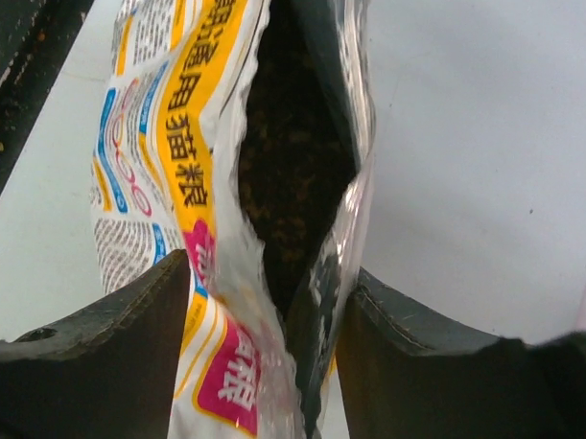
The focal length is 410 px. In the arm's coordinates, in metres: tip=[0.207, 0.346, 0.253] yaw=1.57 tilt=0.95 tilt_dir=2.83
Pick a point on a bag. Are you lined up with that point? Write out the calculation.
Bag: pixel (232, 168)
Where the gripper would land, going straight down: (154, 231)
Offset right in the image ~ -0.019 m (as if seen from straight overhead; perspective puts the point's pixel right of the landing spot)
Offset up in the image ~ 0.029 m
Image right, in the arm's axes = (cos(yaw), sin(yaw)) = (cos(1.57), sin(1.57)) = (0.001, 1.000)
Image up, in the arm's axes = (-sin(yaw), cos(yaw)) = (-1.000, 0.001)
Move = offset right * image right + offset up * image up = -0.019 * (0.001, 1.000) + 0.029 * (-1.000, 0.001) = (-0.029, -0.019) m
Target = tip + move = (0.207, 0.346) + (-0.029, -0.019) = (0.178, 0.327) m
Length of the move = sqrt((-0.029)**2 + (-0.019)**2) = 0.035 m
Lined up (within 0.02 m)? 0.035 >= 0.02, so no
